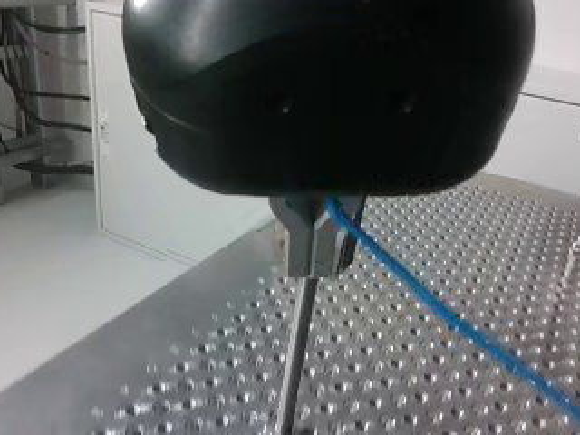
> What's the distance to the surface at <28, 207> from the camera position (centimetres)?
Around 189.3 cm.
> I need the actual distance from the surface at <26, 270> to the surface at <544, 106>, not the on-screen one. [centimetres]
~138.1 cm
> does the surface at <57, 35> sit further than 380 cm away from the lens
No.
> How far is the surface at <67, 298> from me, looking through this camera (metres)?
Close to 1.477 m.
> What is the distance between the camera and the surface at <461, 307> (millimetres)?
Its depth is about 401 mm.
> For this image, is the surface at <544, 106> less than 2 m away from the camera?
Yes.
